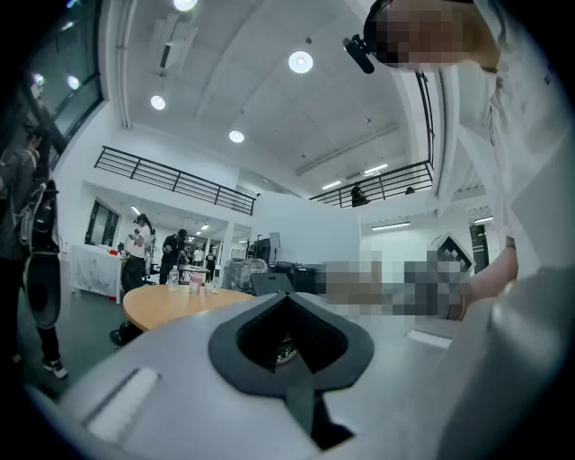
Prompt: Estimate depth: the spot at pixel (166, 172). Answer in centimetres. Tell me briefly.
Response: Roughly 337 cm.

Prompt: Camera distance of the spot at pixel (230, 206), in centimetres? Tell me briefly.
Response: Somewhere near 501 cm.

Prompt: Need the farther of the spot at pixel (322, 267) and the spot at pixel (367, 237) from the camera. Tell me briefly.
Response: The spot at pixel (367, 237) is deeper.

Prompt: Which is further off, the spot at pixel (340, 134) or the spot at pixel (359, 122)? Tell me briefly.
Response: Looks like the spot at pixel (340, 134).

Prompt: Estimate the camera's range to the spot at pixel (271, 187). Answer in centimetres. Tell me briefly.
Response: 708 cm or so.

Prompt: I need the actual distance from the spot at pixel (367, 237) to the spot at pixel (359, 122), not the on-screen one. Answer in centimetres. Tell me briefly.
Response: I get 430 cm.

